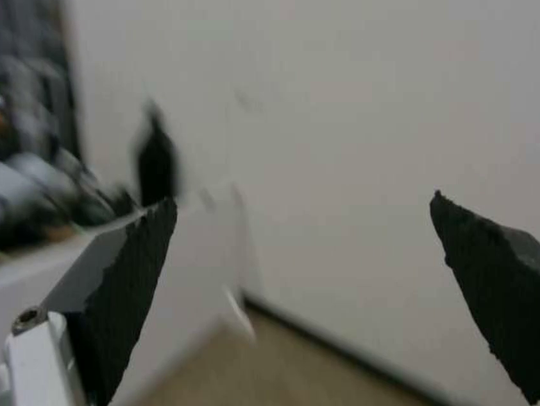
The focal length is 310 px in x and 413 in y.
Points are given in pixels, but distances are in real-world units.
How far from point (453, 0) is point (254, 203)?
0.796 m

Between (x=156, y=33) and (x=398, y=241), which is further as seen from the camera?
(x=156, y=33)

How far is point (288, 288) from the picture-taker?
47.75 inches

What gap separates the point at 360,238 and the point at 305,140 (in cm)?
30.5

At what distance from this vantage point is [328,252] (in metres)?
1.081

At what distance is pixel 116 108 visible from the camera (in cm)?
170.4

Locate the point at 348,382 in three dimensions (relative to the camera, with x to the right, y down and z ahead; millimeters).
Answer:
(262, 448, 1028)

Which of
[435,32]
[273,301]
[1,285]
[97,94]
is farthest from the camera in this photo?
[97,94]

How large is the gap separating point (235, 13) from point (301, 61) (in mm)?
312

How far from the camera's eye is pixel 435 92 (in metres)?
0.807

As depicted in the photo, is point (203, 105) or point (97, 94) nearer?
point (203, 105)

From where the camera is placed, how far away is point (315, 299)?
114.7 centimetres

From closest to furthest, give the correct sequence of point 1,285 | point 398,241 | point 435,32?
1. point 1,285
2. point 435,32
3. point 398,241

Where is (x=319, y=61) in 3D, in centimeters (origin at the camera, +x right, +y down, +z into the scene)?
(15.6, -33.5, 98.7)

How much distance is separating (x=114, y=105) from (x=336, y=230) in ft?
4.365

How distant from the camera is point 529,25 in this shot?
675 millimetres

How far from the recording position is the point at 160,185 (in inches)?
59.38

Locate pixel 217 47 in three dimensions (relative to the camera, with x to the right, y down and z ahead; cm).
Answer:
(-20.2, -45.0, 122.2)

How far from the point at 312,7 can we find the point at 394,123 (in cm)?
37.3

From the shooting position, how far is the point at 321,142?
103.0 centimetres

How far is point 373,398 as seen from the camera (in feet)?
3.202

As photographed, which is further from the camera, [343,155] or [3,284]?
[343,155]

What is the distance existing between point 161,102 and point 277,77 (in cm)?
65.9
